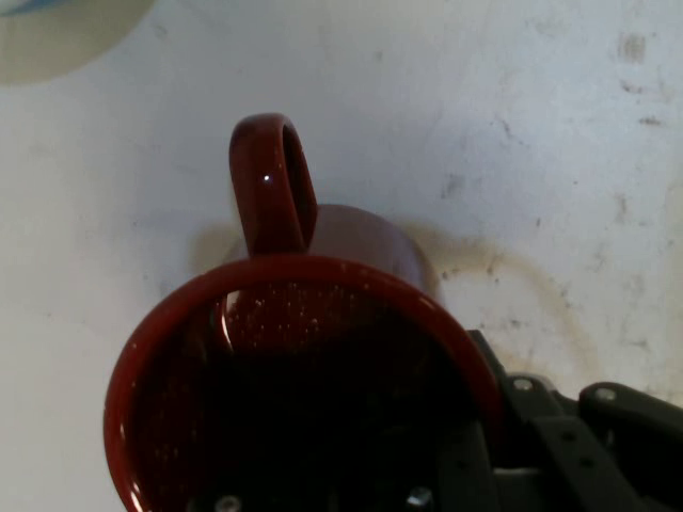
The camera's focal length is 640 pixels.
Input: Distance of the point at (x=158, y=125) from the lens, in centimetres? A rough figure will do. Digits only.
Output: 25
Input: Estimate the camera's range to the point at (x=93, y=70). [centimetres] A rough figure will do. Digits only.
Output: 25
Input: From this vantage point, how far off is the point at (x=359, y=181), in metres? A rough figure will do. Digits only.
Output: 0.24
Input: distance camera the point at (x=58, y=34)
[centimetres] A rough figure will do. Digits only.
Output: 25
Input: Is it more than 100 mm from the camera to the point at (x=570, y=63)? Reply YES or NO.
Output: YES
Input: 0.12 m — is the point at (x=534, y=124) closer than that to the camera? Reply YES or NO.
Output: NO
